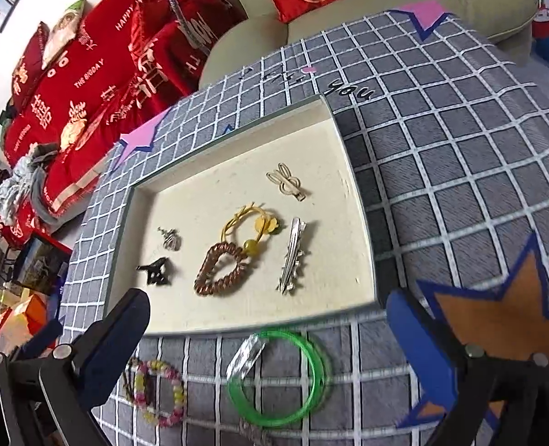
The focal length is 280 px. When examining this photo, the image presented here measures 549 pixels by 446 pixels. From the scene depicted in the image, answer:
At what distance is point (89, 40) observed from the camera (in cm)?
112.5

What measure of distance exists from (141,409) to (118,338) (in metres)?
0.222

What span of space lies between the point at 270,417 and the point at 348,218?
17.3 centimetres

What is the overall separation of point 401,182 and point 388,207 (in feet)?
0.087

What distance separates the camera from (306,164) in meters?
0.275

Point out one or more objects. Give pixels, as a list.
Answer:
- brown bead bracelet (222,270)
- yellow hair tie (250,226)
- pink-and-yellow bead bracelet (161,391)
- cream tray (348,192)
- green bangle (279,379)

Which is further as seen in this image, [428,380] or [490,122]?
[490,122]

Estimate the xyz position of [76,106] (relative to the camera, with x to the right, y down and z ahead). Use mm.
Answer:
(-1324, -769, 1415)

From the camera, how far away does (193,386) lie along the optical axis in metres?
0.220

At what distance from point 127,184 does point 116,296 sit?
23.9cm

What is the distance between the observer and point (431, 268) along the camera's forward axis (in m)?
0.177

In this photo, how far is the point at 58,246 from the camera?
2.069 ft

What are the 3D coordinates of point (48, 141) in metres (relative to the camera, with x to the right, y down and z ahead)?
(-1.786, -0.623, 1.620)

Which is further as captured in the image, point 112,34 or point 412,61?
point 112,34

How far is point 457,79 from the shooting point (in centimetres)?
23.4

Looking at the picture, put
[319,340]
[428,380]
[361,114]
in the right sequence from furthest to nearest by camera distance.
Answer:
1. [361,114]
2. [319,340]
3. [428,380]

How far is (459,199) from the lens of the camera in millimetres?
187

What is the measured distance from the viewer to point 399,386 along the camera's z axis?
0.151 m
